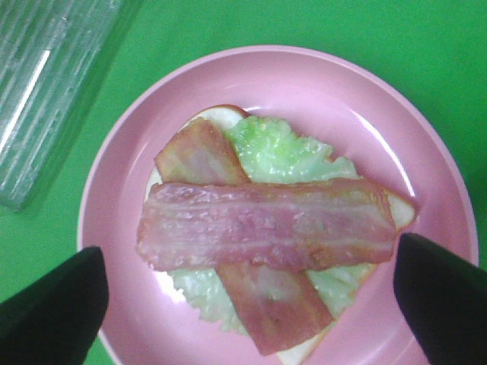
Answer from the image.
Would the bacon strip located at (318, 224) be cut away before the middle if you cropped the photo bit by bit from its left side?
no
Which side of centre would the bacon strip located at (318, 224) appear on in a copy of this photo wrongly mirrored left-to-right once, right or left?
left
